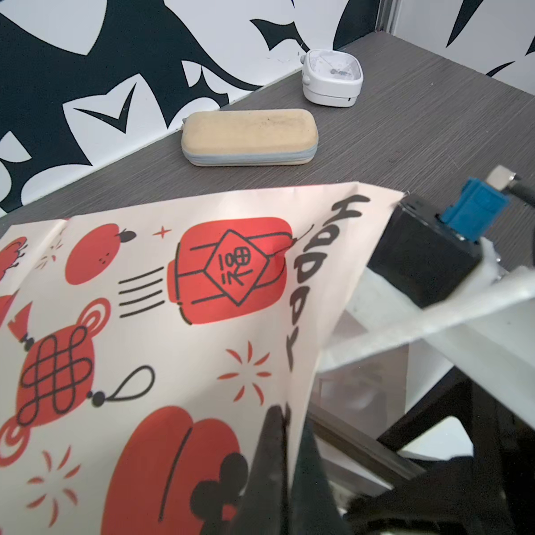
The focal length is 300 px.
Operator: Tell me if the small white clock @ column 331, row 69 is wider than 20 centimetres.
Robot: No.
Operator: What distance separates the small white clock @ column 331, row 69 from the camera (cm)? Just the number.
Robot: 46.7
